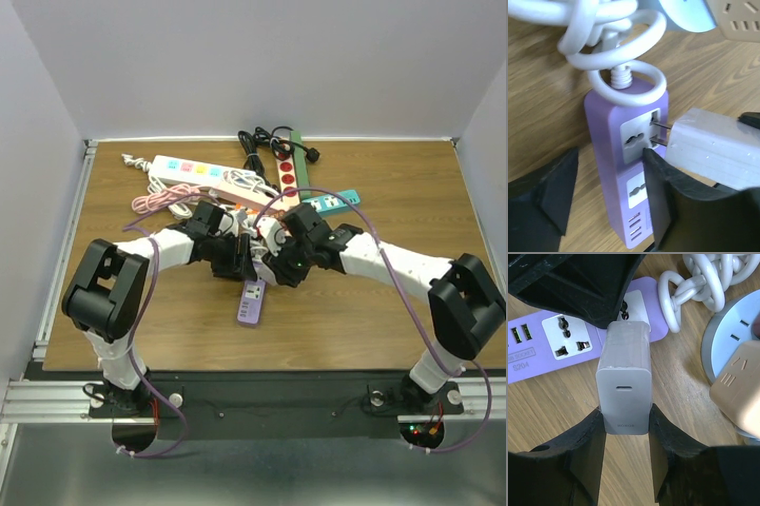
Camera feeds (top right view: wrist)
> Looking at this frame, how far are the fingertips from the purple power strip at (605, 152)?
0.008 m away.
